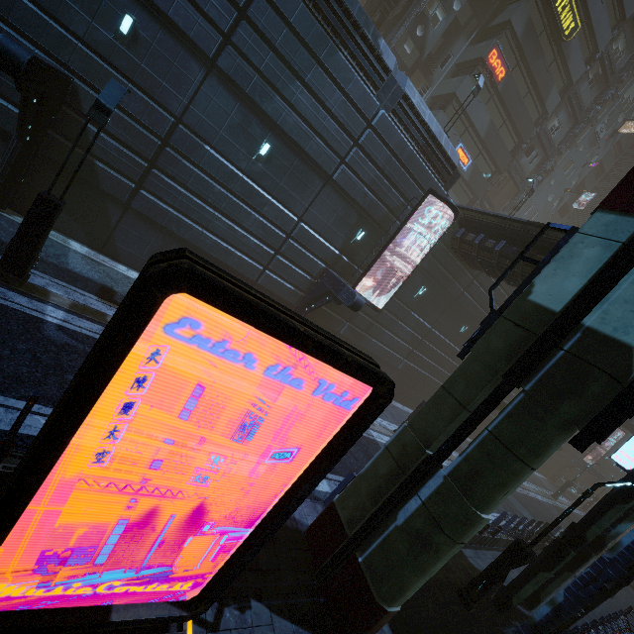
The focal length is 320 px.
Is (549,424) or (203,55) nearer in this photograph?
(549,424)

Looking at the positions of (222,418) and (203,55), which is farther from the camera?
(203,55)

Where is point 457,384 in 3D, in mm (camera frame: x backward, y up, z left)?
(-6352, -1360, -2809)

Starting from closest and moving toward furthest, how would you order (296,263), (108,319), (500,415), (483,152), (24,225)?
(500,415) → (24,225) → (108,319) → (296,263) → (483,152)

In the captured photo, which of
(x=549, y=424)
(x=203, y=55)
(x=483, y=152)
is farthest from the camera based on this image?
(x=483, y=152)

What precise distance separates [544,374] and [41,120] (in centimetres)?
1467

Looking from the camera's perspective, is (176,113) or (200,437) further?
(176,113)

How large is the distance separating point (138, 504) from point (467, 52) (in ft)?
116

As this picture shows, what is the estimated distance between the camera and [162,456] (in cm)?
676

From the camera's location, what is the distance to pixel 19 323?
7.22m

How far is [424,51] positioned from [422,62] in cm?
186

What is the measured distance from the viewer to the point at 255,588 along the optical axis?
18.7 feet

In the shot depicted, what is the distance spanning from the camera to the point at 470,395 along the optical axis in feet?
19.9

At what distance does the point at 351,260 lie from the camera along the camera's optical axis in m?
17.2

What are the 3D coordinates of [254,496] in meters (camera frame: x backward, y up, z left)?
(-6.63, -3.76, 1.32)

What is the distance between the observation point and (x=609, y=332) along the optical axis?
4.91 meters

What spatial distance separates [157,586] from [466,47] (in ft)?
120

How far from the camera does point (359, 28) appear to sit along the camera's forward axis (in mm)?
12648

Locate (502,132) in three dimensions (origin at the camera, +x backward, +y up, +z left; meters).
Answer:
(-27.88, 16.25, -16.33)

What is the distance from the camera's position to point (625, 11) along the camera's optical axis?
26.4 meters

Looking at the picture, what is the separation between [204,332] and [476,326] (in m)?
19.4

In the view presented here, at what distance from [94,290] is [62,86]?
20.6 feet

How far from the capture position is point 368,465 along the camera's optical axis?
22.8 feet
